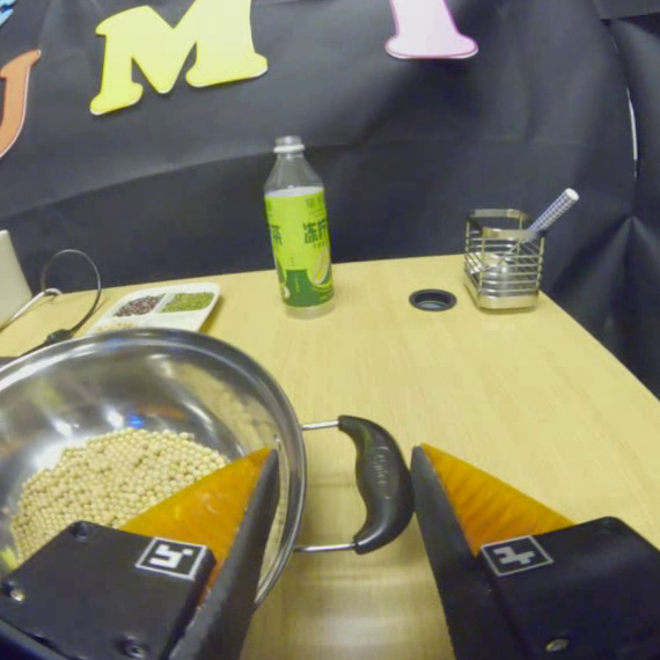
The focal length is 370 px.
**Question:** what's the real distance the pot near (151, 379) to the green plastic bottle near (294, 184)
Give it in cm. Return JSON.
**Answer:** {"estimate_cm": 24.1}

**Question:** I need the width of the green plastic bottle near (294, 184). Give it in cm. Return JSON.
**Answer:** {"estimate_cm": 6.0}

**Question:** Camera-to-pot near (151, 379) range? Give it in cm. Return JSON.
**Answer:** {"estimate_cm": 23.3}

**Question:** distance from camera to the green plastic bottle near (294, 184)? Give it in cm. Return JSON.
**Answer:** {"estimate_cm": 34.5}

